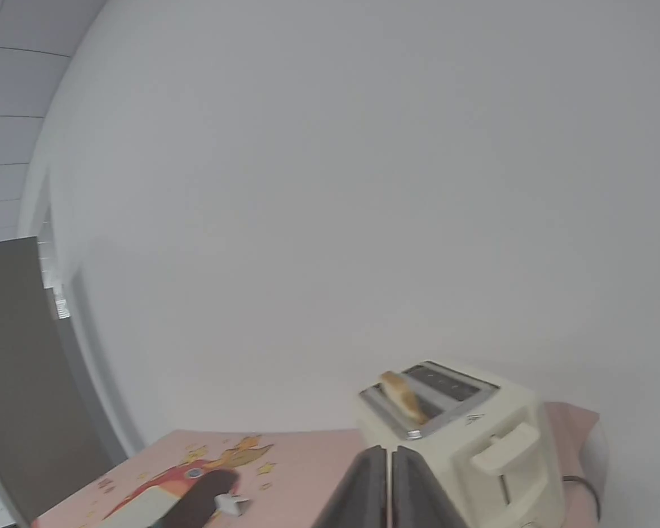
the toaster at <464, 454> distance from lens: 153 millimetres
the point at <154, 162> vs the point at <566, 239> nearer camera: The point at <566, 239>
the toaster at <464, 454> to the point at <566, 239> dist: 338 millimetres
